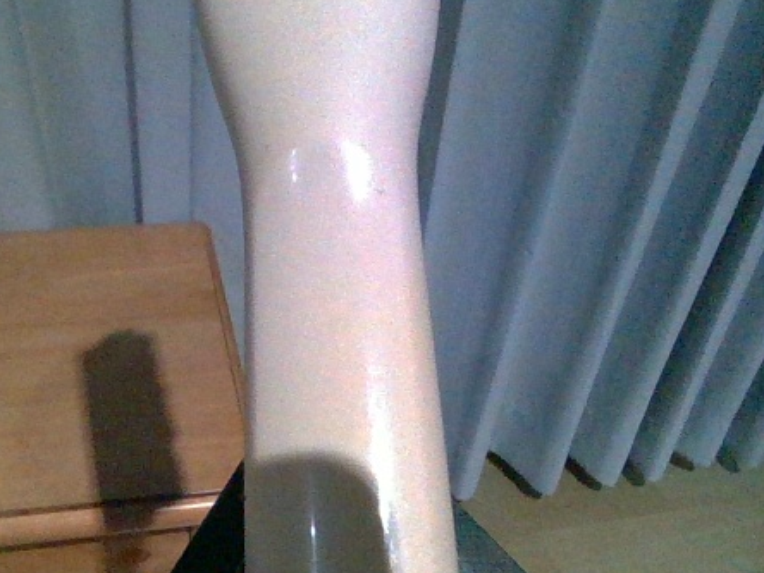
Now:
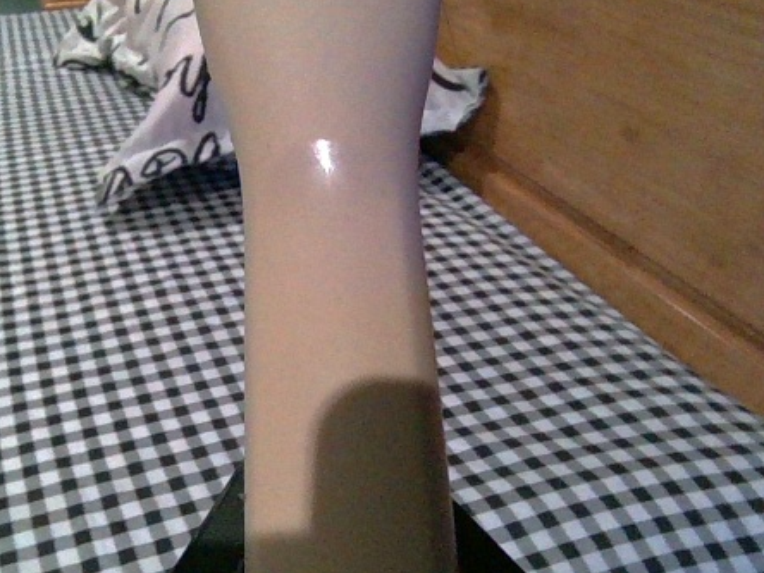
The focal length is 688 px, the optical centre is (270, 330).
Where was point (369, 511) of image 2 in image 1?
moved
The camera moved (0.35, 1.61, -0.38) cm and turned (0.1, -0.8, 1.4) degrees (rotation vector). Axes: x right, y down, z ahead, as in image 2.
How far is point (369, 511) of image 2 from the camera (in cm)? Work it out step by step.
Match in image 1: it moved, so can't triangulate
Depth ≈ 7.0 cm
